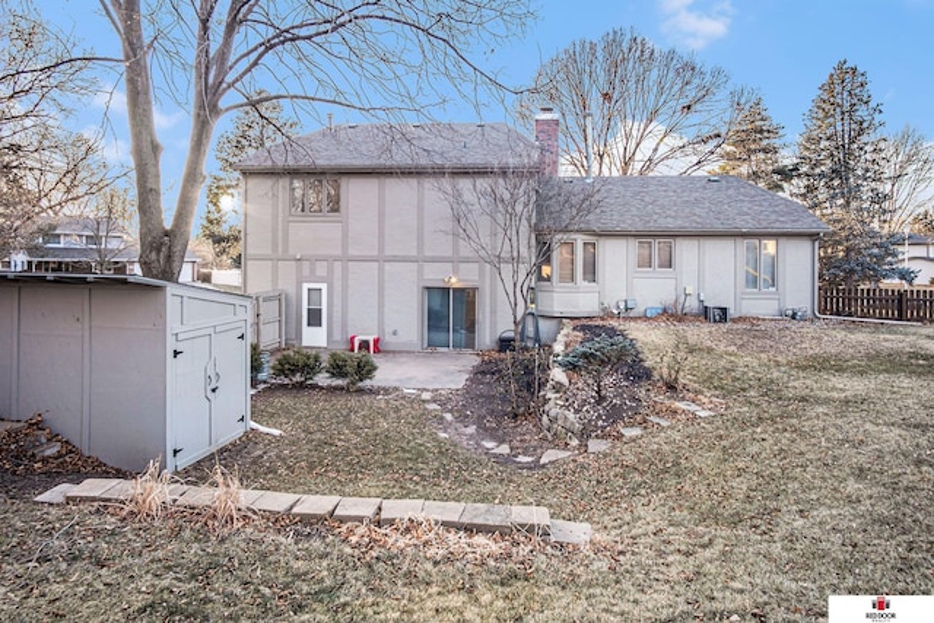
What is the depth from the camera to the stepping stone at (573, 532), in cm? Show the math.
Edges: (549, 529), (592, 535)
True span across the line of sight ≈ 29.3 cm
Span in pixels = sqrt((592 - 549)^2 + (535 - 529)^2) = 43 px
Focal length ≈ 500 px
Depth = focal length * true span / span in pixels = 500 * 29.3 / 43 = 340.7 cm
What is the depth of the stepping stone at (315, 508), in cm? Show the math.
Edges: (290, 512), (341, 497)
True span across the line of sight ≈ 38.4 cm
Span in pixels = sqrt((341 - 290)^2 + (512 - 497)^2) = 53 px
Depth = focal length * true span / span in pixels = 500 * 38.4 / 53 = 362.3 cm
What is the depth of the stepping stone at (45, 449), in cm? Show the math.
Edges: (33, 454), (61, 444)
True span across the line of sight ≈ 29.8 cm
Span in pixels = sqrt((61 - 33)^2 + (454 - 444)^2) = 30 px
Depth = focal length * true span / span in pixels = 500 * 29.8 / 30 = 496.7 cm
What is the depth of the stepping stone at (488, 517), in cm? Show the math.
Edges: (460, 516), (510, 519)
True span across the line of sight ≈ 34.6 cm
Span in pixels = sqrt((510 - 460)^2 + (519 - 516)^2) = 50 px
Depth = focal length * true span / span in pixels = 500 * 34.6 / 50 = 346.0 cm
